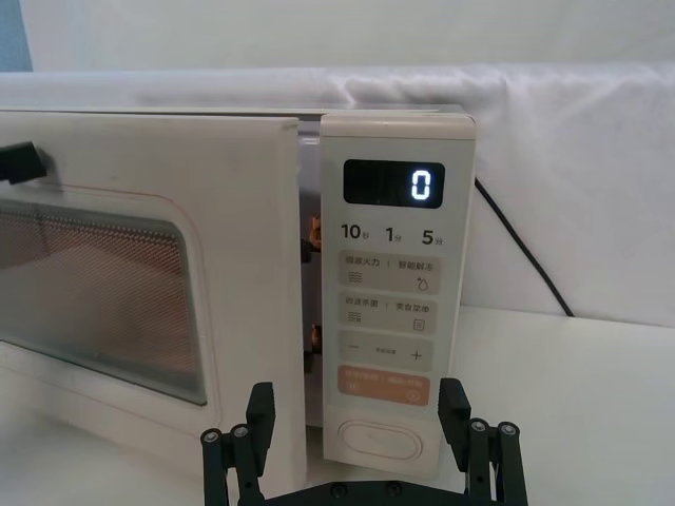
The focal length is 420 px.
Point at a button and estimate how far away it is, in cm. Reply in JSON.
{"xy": [371, 438], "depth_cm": 28.4}
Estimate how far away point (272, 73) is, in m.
0.517
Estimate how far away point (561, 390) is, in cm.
39.8
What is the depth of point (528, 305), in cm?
53.7
